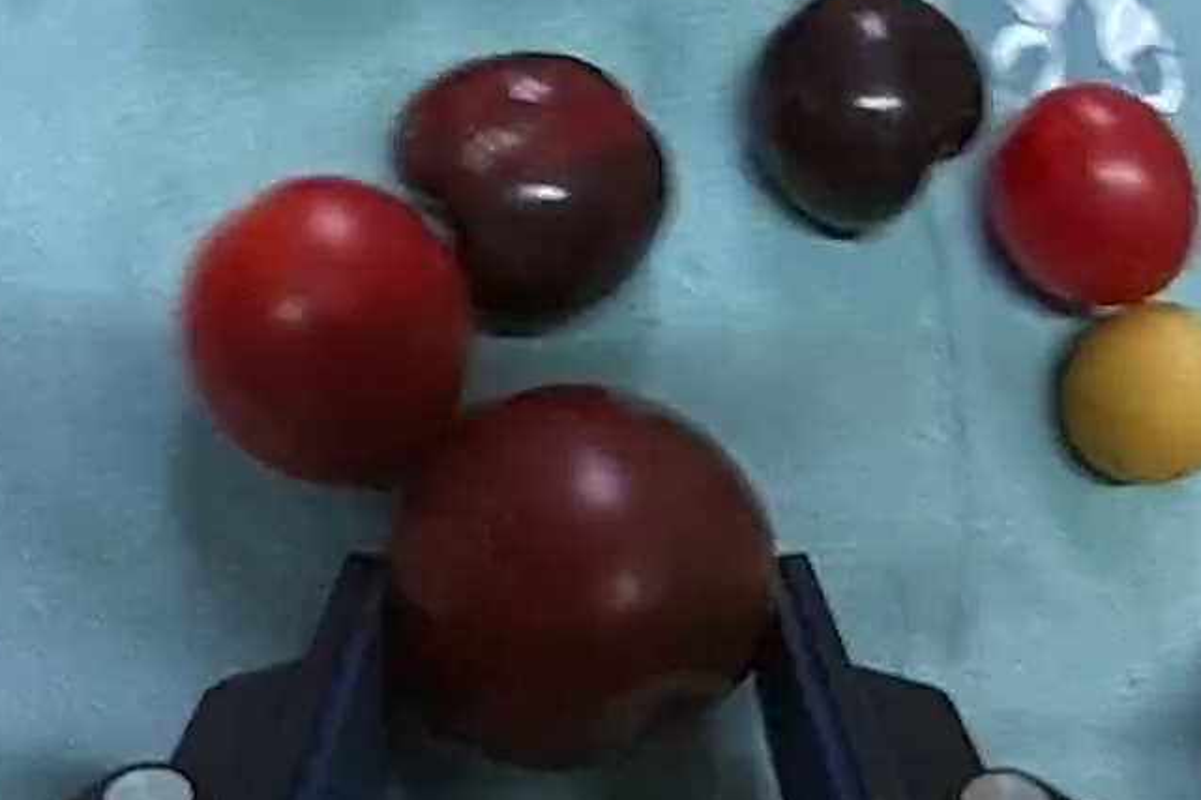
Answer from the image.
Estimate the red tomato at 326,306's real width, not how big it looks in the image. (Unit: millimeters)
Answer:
30
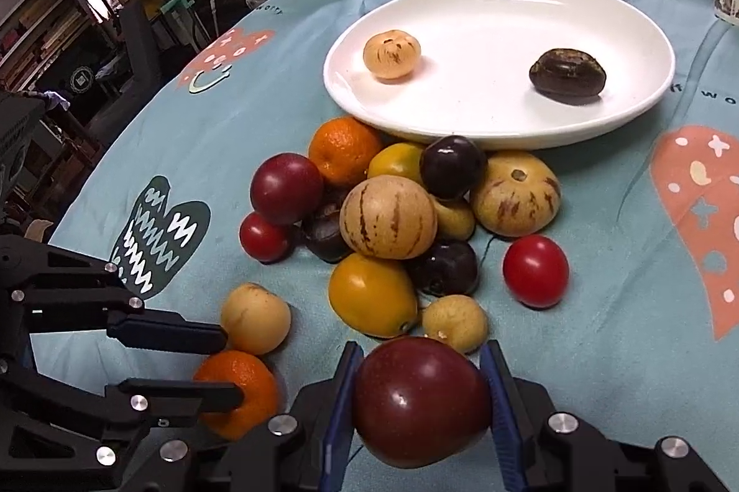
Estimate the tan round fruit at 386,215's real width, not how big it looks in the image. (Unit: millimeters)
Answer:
41
